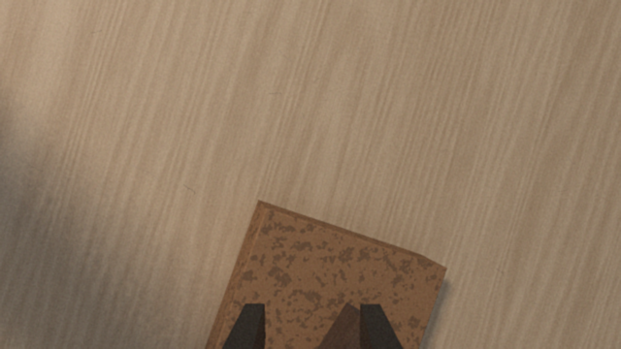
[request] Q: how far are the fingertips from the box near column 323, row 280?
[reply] about 10.3 cm
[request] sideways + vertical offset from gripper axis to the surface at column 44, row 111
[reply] left by 13.9 cm, up by 5.6 cm
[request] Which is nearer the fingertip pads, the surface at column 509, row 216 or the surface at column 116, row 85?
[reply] the surface at column 116, row 85
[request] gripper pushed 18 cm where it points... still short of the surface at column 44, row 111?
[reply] no
